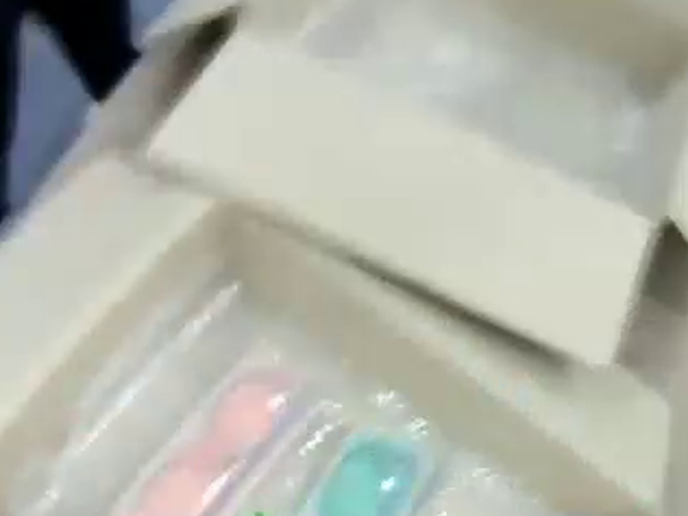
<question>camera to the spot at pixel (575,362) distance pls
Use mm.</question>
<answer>about 529 millimetres</answer>
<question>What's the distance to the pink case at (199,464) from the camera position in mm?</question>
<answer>about 522 millimetres</answer>
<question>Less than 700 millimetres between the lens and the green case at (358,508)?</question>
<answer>yes</answer>
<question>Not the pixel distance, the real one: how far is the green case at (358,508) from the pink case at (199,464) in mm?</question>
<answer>about 112 millimetres</answer>
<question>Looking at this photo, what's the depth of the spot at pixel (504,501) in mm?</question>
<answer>about 536 millimetres</answer>
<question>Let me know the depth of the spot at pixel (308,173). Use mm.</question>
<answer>about 541 millimetres</answer>
